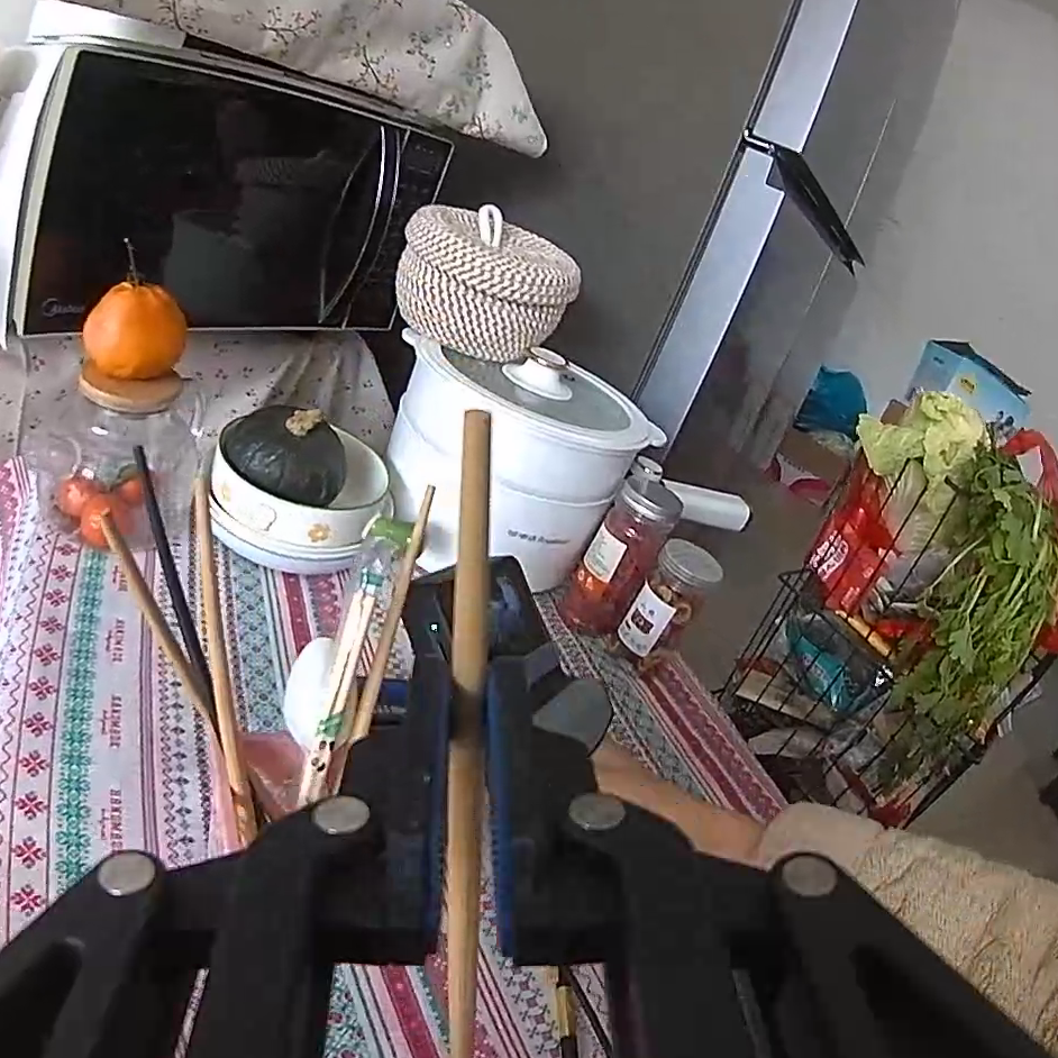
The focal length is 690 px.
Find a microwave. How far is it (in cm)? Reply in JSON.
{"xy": [256, 190], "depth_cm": 56.8}
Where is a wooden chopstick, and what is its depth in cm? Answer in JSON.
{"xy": [474, 682], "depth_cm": 12.2}
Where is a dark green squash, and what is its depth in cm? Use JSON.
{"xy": [281, 449], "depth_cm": 51.5}
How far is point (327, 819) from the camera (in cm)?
7.9
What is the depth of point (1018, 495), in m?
0.406
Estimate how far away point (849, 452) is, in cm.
252.3
